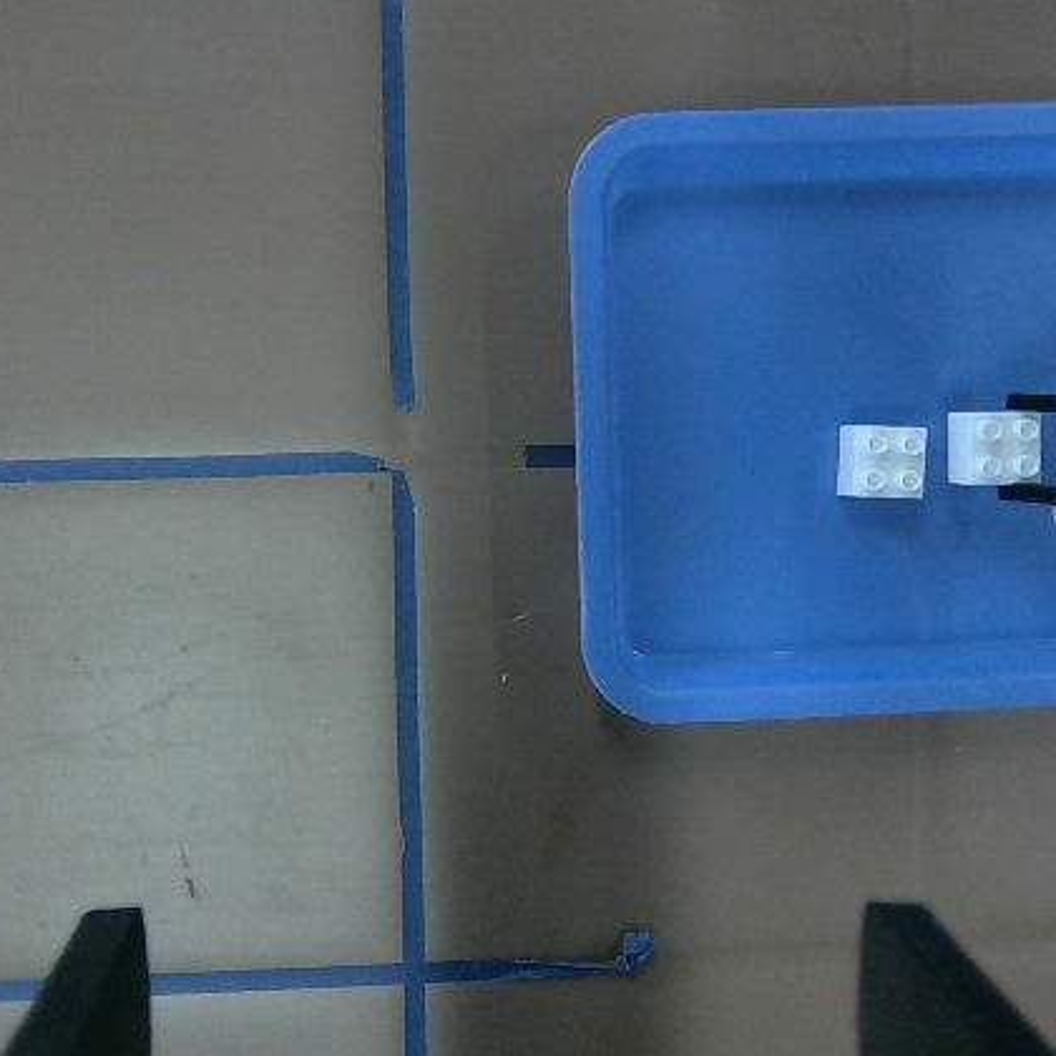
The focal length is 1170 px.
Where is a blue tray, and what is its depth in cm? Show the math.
Pixel: (795, 275)
Endpoints: (891, 110), (907, 710)
Size in the image = √((907 - 891)² + (710 - 110)²) = 600 px
True size ≈ 26.1 cm
Distance = focal length × true size / size in the image = 1170 × 26.1 / 600 = 50.9 cm
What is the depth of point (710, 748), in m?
0.543
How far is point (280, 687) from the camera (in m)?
0.536
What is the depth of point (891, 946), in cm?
13.6
